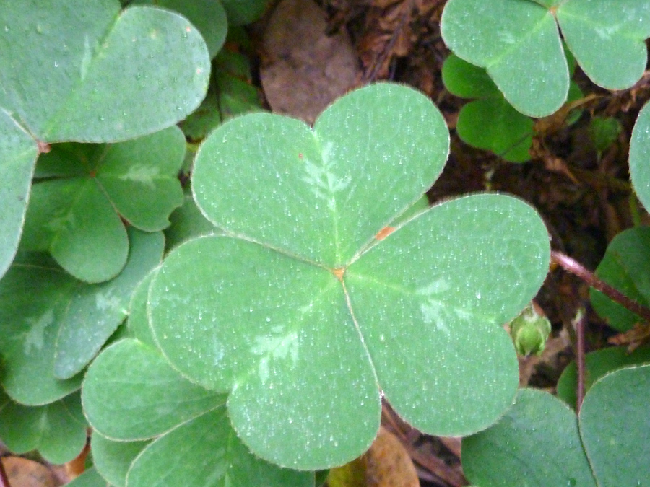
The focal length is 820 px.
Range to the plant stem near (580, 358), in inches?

Approximately 5.7 in.

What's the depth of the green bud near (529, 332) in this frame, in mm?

132 mm, roughly.

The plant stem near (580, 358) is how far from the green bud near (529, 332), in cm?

Estimated: 1.8 cm.

